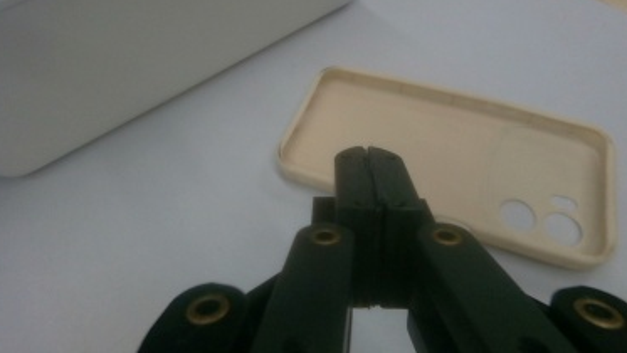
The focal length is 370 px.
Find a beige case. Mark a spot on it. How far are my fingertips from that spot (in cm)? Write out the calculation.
Where the fingertips would meet: at (361, 179), depth ~ 11.2 cm
Beige case: at (511, 167), depth ~ 18.8 cm
Ahead = object depth - fingertip depth = 18.8 - 11.2 = 7.6 cm
Right of the fingertips ~ 8.4 cm
Down from the fingertips ~ -0.1 cm
Straight-line distance = sqrt(ahead**2 + right**2 + down**2) = sqrt(7.6**2 + 8.4**2 + (-0.1)**2) = 11.3 cm
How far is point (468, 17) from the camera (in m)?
0.250
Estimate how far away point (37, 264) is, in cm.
17.8
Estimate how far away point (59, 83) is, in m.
0.177
